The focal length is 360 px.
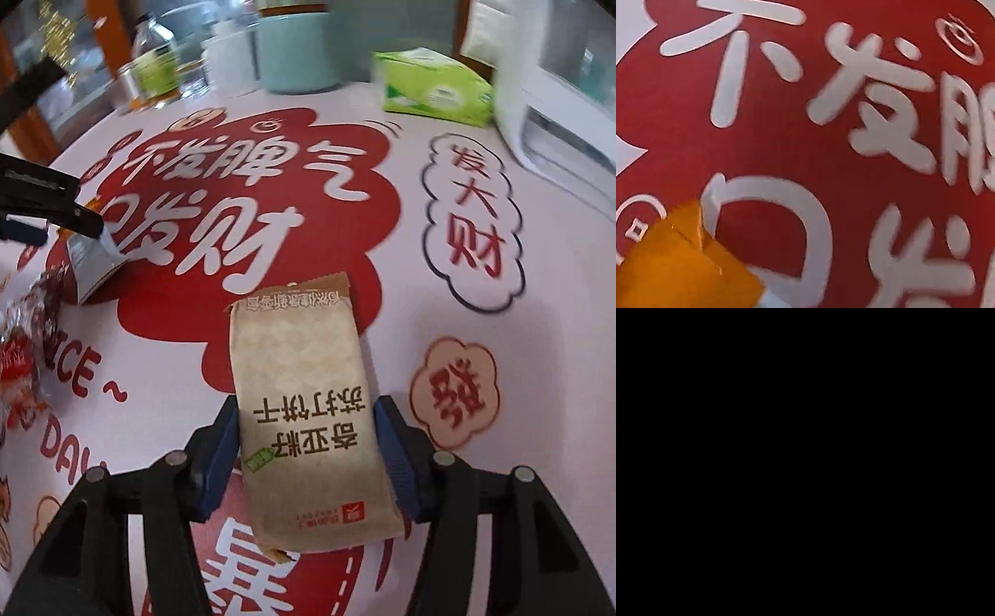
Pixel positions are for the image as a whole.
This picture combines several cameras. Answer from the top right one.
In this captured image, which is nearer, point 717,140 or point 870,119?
point 717,140

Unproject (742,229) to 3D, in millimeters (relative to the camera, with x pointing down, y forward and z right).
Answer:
(29, 136, -24)

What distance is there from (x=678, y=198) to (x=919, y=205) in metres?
0.11

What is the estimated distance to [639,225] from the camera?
0.13 meters

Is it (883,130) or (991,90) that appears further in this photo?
(991,90)

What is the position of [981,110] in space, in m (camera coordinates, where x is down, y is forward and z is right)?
(-0.029, 0.190, 0.103)

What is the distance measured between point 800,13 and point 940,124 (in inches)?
3.59

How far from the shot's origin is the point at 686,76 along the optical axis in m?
0.16

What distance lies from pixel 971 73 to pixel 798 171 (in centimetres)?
13.2

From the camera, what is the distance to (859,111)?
16.8cm

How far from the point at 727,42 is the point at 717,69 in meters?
0.02

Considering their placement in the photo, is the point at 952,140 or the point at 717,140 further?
the point at 952,140

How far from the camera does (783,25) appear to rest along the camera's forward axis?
0.18 m

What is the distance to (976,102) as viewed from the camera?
191mm

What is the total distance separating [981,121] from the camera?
7.37 inches

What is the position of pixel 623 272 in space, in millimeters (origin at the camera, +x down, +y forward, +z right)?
(39, 105, -61)

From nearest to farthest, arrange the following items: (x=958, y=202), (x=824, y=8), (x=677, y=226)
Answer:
(x=677, y=226)
(x=958, y=202)
(x=824, y=8)

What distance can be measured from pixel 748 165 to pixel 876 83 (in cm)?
7.9

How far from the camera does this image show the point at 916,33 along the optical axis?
19.9 cm

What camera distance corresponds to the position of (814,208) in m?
0.15

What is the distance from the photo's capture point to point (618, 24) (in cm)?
16.1

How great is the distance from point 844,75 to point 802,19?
1.53 inches

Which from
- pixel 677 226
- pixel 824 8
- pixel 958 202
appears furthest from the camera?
pixel 824 8
